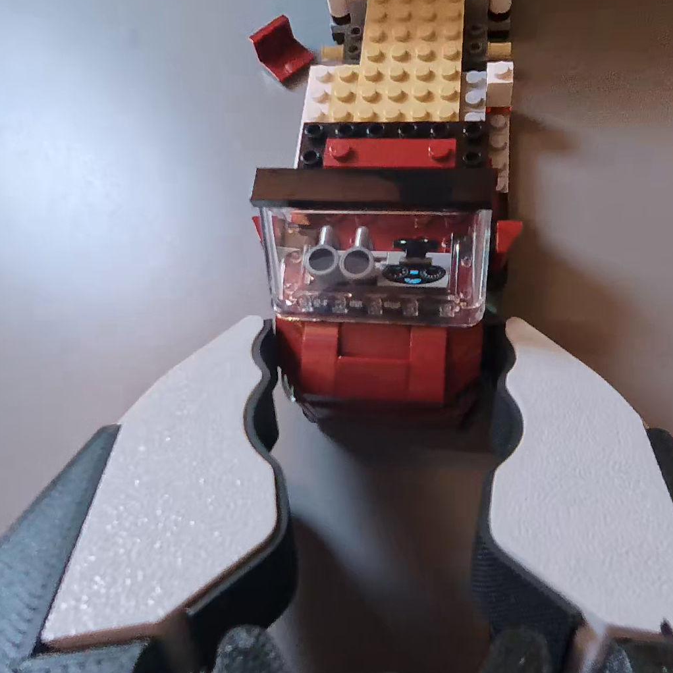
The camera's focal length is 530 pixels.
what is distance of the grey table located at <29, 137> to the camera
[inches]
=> The camera is 8.5in from the grey table located at <29, 137>.
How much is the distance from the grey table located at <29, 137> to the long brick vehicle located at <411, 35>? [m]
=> approx 0.147m
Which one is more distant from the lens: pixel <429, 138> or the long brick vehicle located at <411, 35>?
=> the long brick vehicle located at <411, 35>
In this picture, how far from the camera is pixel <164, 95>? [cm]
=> Its depth is about 21.1cm.
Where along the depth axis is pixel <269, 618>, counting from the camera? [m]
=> The depth is 0.075m.
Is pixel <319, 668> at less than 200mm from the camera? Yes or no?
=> yes
